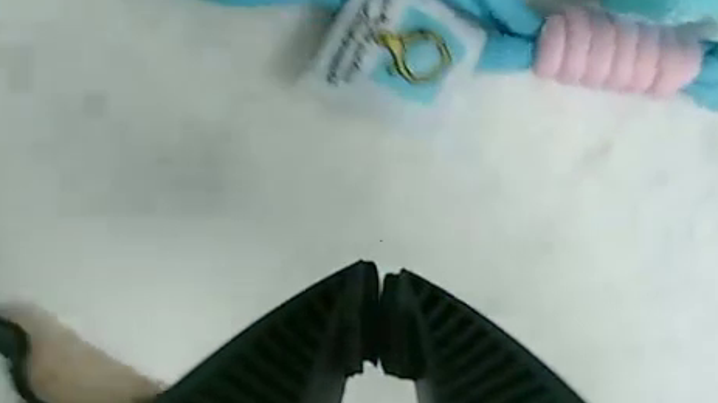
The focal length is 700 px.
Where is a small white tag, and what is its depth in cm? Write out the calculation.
Pixel: (399, 51)
Edge pixels: (333, 22), (459, 85)
Size in pixels = sqrt((459 - 333)^2 + (85 - 22)^2) = 141 px
True size ≈ 3.2 cm
Distance from the camera = focal length * true size / size in pixels = 700 * 3.2 / 141 = 15.9 cm
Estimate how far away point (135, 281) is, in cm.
19.1
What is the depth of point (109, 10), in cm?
15.3
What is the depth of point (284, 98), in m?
0.165
